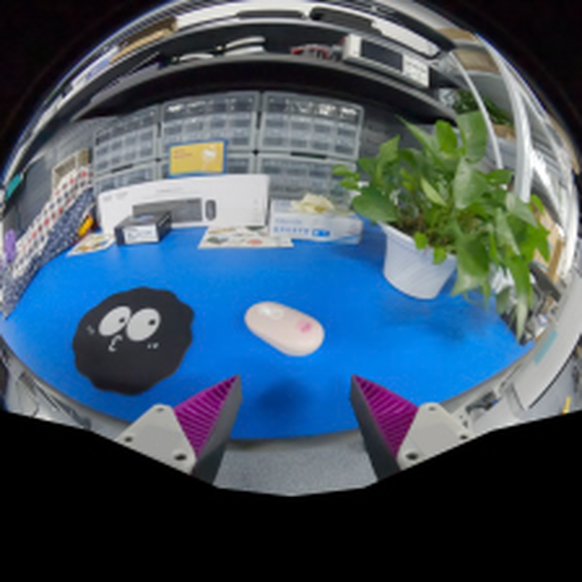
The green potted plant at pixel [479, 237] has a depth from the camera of 19.1 cm.
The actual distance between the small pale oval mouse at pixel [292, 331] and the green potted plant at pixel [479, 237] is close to 25.3 cm.
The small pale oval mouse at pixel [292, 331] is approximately 4.7 cm in width.
